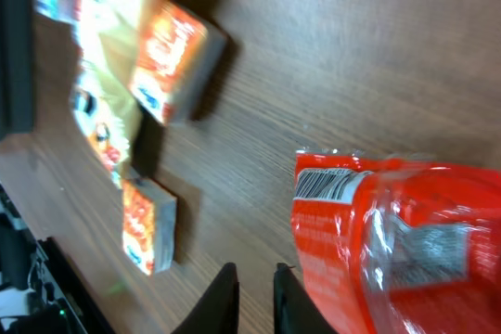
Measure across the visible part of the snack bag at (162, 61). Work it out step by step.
Physical size: about 5.1 cm
Opposite edges: (139, 50), (205, 82)
Size in the image = sqrt((205 - 139)^2 + (82 - 50)^2) = 73 px
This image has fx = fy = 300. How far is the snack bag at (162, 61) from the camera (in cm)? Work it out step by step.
Depth = focal length * physical size / size in the image = 300 * 5.1 / 73 = 21.0 cm
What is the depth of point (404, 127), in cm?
14.5
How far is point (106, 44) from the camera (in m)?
0.208
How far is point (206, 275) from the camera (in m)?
0.254
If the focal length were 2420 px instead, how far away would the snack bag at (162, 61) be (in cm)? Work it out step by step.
Depth = focal length * physical size / size in the image = 2420 * 5.1 / 73 = 169.1 cm
